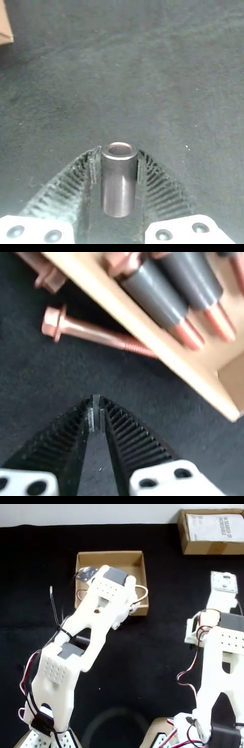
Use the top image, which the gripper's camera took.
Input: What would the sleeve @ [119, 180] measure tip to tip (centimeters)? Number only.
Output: 4.1
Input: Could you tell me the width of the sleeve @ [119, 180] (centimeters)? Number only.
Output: 1.8
